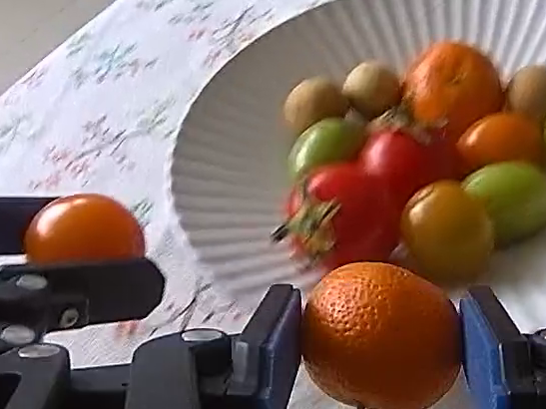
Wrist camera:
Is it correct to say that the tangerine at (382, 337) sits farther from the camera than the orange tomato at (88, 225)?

No

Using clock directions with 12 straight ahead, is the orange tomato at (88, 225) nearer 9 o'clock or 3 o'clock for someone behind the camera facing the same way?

9 o'clock

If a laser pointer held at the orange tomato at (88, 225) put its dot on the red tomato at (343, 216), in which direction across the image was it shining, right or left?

Right

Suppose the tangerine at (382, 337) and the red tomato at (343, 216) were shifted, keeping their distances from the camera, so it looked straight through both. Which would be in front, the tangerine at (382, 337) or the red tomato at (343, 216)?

The tangerine

